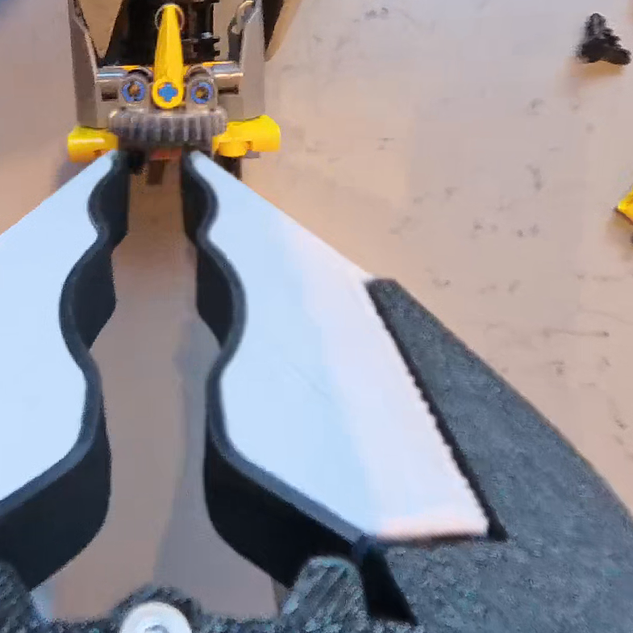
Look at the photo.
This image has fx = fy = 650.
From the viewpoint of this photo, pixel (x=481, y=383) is 3.5 inches away.
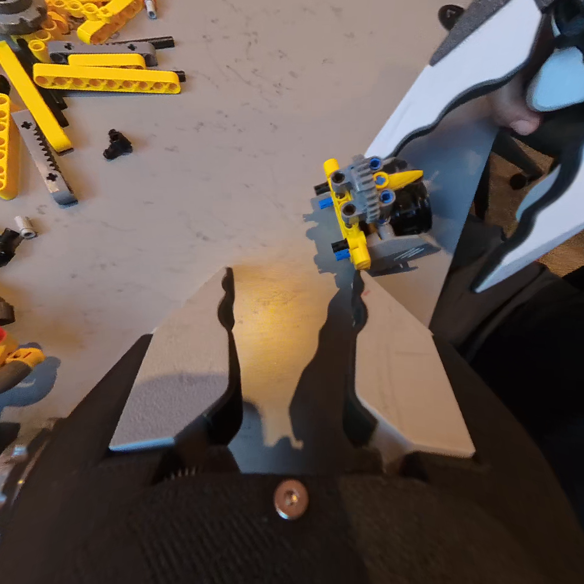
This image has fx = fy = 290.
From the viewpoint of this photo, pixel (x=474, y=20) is 5.2 inches away.
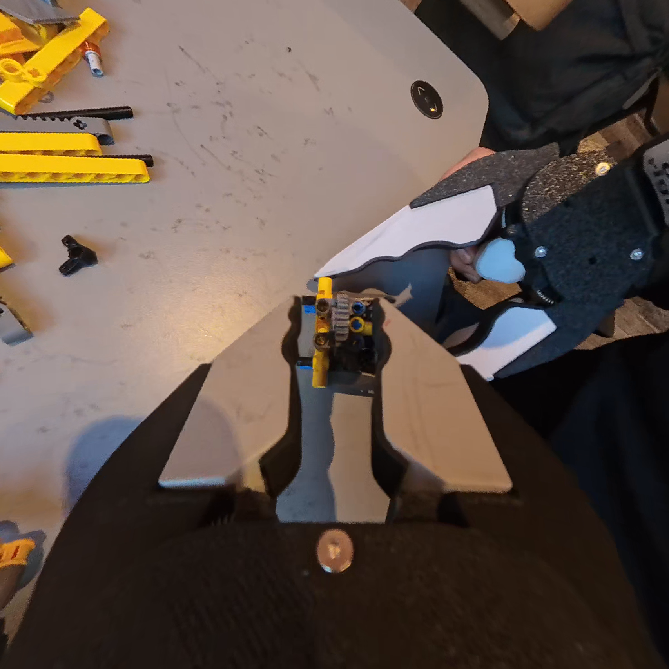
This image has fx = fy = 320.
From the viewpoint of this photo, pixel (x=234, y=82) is 7.6 inches away.
